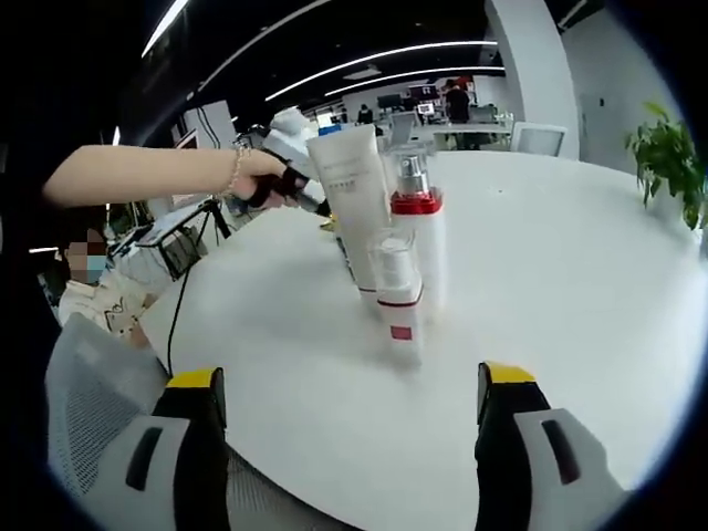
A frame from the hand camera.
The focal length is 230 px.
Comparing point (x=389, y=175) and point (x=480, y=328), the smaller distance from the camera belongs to point (x=389, y=175).
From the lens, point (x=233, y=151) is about 0.239 m away.
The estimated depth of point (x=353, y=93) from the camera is 4.464 m.
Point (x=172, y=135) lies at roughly 2.929 m from the camera.
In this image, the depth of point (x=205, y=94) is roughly 2.962 m.
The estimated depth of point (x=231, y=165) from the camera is 0.239 m.
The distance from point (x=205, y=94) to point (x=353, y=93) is 3.360 m.
